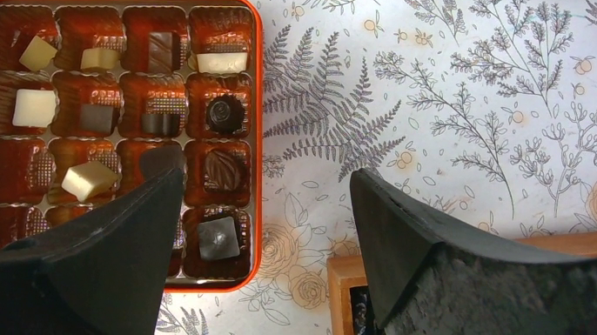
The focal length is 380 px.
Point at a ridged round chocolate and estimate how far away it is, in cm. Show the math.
Position in the image: (224, 173)
Opposite edges: (224, 151), (224, 190)
Span in pixels = 190 - 151 = 39 px
Real span ~ 2.7 cm
Distance from the camera = focal length * real span / span in pixels = 380 * 2.7 / 39 = 26.3 cm
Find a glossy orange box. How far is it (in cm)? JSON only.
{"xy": [11, 204], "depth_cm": 24.6}
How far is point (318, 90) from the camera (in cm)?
29.1
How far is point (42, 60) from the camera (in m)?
0.27
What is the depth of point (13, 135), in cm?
25.1
